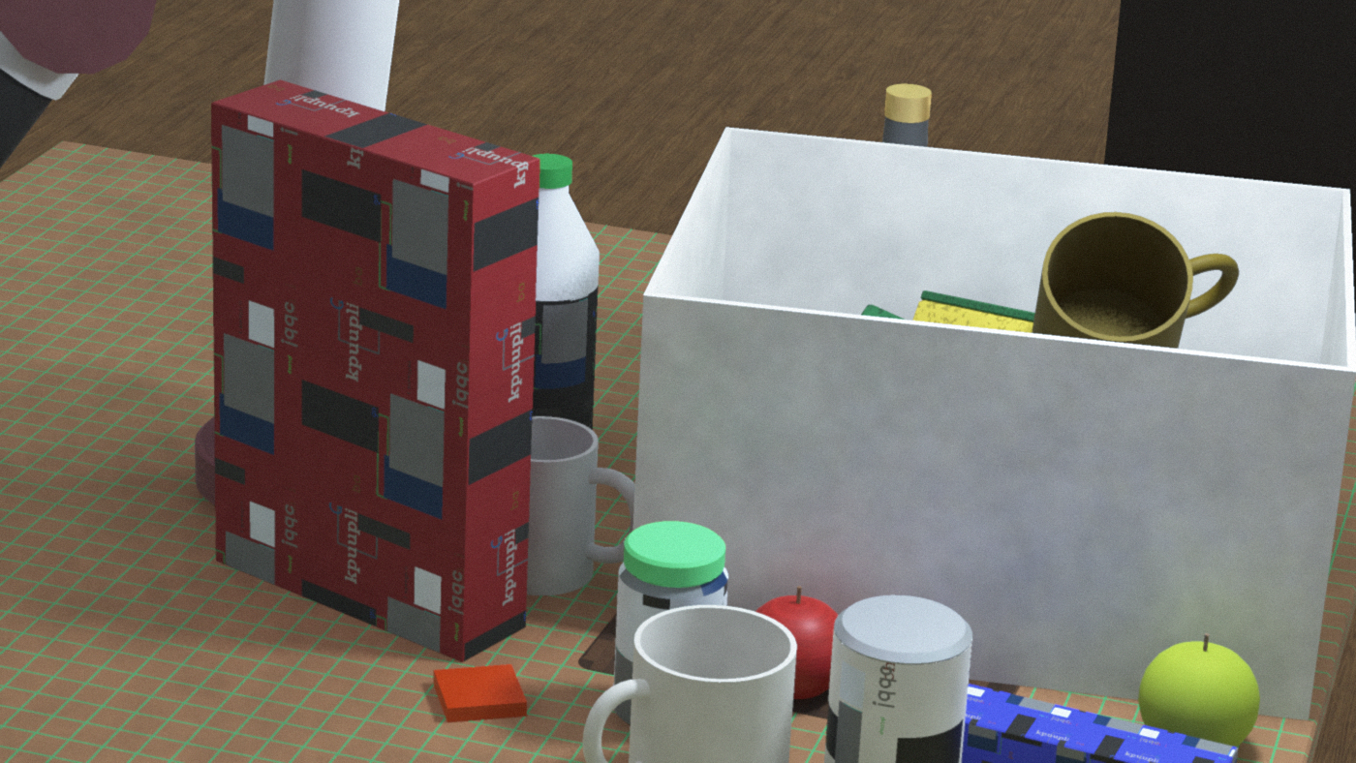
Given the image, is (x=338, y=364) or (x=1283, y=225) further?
(x=1283, y=225)

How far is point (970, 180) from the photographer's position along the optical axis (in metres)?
2.159

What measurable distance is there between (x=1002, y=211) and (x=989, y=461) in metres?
0.299

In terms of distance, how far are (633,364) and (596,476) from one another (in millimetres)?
356

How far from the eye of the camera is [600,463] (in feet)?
7.277

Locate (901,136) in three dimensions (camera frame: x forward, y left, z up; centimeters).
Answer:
(222.7, -14.8, 16.3)

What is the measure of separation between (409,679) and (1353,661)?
215.9cm

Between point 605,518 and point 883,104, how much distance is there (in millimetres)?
3563

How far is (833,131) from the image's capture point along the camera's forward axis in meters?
5.501

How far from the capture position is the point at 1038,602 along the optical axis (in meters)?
1.939

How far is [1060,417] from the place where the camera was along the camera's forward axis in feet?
6.207

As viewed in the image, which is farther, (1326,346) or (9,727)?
(1326,346)

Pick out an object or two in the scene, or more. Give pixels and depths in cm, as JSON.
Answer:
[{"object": "box", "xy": [374, 363], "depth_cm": 192.6}]

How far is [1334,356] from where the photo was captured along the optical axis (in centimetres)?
200.8

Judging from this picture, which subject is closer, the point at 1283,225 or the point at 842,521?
the point at 842,521

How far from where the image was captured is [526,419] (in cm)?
194.1

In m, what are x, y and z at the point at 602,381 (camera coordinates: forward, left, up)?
(2.343, 0.052, 0.000)

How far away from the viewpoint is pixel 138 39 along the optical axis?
2019 millimetres
